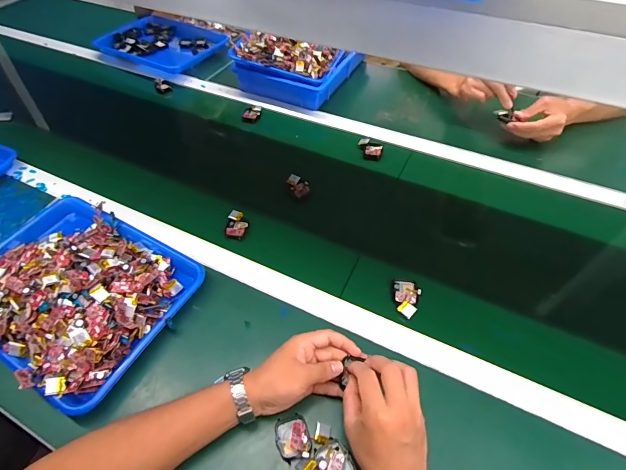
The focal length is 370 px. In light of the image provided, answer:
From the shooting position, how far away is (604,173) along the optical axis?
0.81 meters

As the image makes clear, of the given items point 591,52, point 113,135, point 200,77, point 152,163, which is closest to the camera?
point 591,52

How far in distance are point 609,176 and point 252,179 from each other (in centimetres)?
88.3

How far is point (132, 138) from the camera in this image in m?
1.91

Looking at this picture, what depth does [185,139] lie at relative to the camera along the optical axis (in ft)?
7.28

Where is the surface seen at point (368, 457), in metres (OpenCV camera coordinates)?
(0.053, 0.220, 0.371)

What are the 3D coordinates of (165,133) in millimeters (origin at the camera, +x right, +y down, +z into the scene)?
(-839, -576, 2051)

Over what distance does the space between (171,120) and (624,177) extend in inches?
77.38

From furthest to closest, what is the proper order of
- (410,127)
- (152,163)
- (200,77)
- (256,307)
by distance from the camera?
1. (152,163)
2. (200,77)
3. (410,127)
4. (256,307)

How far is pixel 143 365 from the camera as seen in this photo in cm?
48.6

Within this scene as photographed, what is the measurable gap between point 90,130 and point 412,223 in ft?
4.88

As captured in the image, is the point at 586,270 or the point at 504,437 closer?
the point at 504,437

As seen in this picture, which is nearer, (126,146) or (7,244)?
(7,244)

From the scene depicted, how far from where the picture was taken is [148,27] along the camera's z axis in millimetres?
1061

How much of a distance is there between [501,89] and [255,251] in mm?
577

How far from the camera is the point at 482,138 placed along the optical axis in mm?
856

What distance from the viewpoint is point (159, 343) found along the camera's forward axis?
1.644ft

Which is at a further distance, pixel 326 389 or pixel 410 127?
pixel 410 127

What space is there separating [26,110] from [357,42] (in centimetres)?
157.0

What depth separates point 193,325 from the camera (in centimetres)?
52.1

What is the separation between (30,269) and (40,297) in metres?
0.07

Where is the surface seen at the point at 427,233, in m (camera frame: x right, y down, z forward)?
(0.330, -0.005, 1.105)

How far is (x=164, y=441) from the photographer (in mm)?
383
